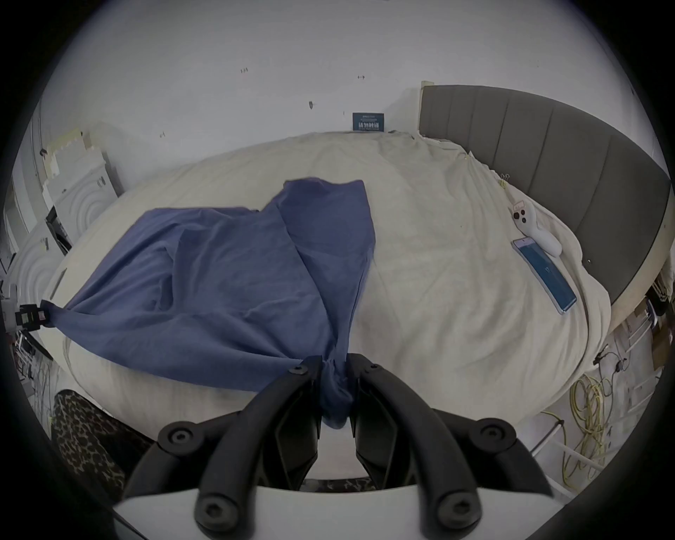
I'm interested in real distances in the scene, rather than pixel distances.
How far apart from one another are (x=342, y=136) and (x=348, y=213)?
2.303 feet

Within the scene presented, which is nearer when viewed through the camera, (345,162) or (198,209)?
(198,209)

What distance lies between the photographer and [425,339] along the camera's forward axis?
17.4 centimetres

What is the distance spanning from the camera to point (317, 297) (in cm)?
20.2

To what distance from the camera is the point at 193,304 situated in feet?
0.650

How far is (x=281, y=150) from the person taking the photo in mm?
640

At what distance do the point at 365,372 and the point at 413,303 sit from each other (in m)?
0.139

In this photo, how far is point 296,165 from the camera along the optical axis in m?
0.489

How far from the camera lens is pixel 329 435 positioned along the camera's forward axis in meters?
0.132

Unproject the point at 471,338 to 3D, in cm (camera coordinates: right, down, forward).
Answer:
(13.7, 7.0, 16.7)

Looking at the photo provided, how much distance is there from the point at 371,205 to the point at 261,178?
0.974 feet

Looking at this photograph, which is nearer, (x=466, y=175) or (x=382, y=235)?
(x=382, y=235)

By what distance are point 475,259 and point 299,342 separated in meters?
0.249

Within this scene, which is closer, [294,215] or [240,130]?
[294,215]

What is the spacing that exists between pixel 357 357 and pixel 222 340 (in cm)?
14.7

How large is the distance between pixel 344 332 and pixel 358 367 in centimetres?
9.0

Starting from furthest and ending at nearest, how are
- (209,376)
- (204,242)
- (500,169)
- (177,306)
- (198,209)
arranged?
(500,169) > (198,209) > (204,242) > (177,306) > (209,376)

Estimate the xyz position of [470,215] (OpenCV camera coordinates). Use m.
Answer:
(0.239, -0.099, 0.298)

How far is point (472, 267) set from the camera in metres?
0.228

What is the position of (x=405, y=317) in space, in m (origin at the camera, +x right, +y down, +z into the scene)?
(0.069, 0.048, 0.192)

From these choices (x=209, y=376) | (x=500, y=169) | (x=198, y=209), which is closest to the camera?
(x=209, y=376)

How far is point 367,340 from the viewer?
0.588 feet

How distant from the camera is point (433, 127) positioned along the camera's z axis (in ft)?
2.250
